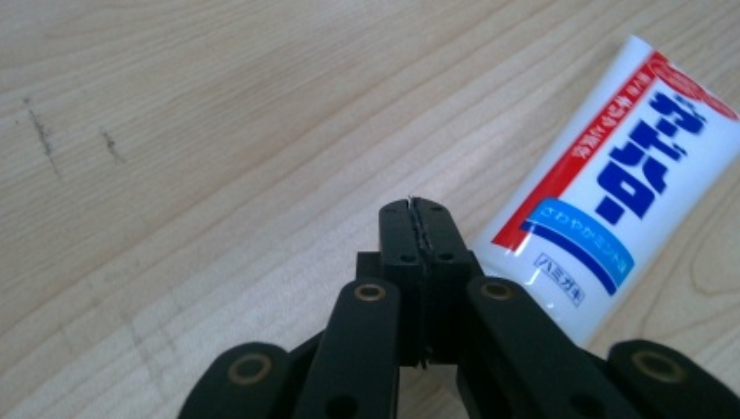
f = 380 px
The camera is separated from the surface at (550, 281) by 11.7 centimeters.
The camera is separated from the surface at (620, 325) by 12.8 centimeters.
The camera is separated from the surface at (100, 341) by 12.4 centimeters.
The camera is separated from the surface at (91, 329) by 12.5 centimeters.
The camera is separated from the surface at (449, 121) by 15.1 centimeters.
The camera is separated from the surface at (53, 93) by 15.2 centimeters.
